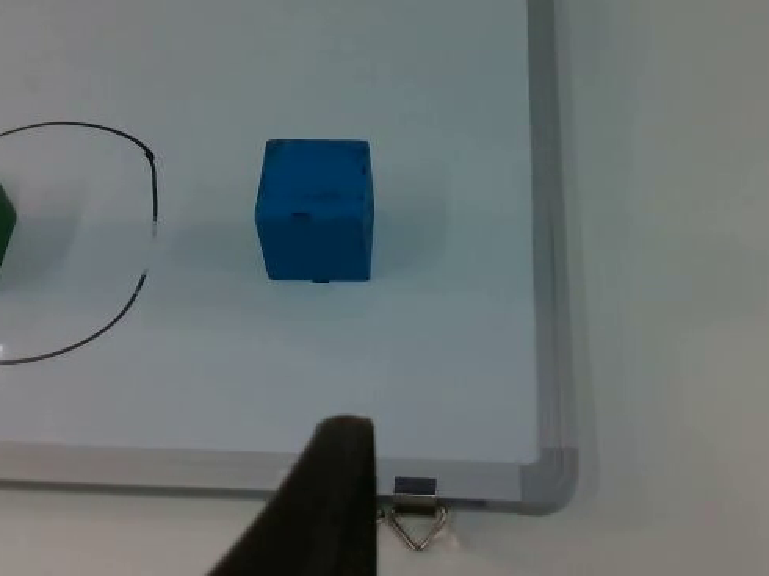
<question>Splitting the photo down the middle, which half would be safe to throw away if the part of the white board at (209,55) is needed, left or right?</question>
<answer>Right</answer>
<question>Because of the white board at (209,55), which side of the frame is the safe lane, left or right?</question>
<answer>Right</answer>
